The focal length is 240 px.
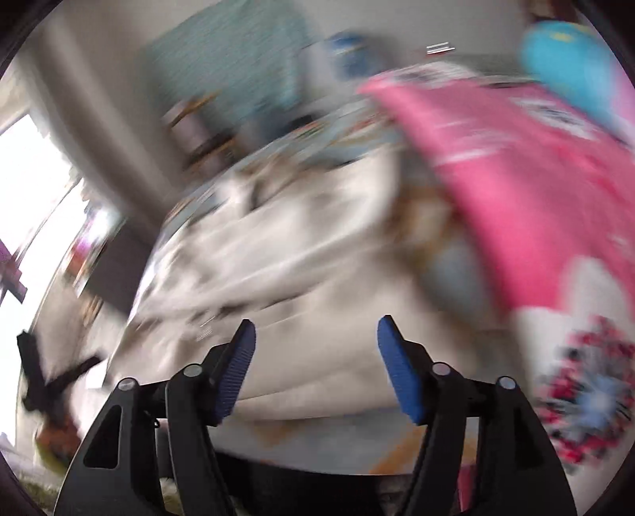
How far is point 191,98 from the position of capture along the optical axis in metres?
1.478

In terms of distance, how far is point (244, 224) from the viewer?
1.238 ft

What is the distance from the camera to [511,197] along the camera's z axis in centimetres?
20.2

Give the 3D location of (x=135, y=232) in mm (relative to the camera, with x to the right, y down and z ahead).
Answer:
(-1254, -214, 1364)

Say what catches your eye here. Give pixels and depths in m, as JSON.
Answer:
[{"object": "pink blanket", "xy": [516, 187], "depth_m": 0.204}]

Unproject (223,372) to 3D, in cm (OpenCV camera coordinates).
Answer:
(-3.2, 3.8, 7.4)

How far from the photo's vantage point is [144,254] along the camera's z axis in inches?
55.70

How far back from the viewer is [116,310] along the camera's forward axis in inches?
47.12

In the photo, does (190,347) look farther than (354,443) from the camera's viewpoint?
Yes

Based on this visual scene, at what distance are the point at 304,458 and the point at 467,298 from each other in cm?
20.6

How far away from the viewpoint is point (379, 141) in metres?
0.384

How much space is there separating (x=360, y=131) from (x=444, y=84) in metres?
0.335

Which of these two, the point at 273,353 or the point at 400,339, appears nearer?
the point at 400,339

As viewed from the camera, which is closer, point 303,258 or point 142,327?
point 303,258

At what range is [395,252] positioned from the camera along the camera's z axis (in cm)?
24.5

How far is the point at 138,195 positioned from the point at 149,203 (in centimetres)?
11.7

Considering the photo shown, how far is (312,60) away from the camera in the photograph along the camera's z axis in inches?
55.22

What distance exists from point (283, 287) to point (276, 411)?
0.425 feet
